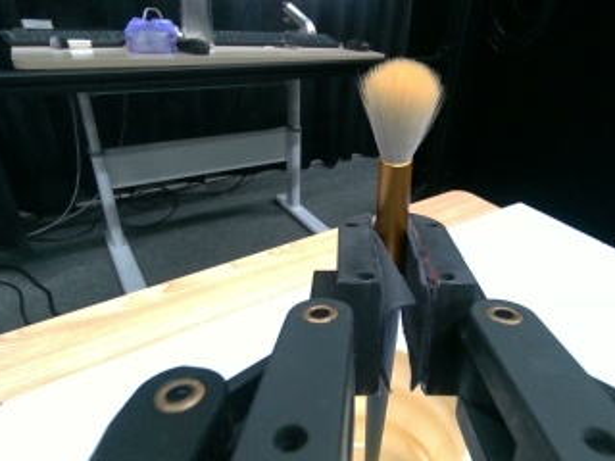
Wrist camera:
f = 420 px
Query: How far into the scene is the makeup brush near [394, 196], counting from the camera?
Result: 3.9 inches
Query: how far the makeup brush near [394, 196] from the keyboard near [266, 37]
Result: 57.3 inches
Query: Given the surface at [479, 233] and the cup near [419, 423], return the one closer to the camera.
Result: The cup near [419, 423]
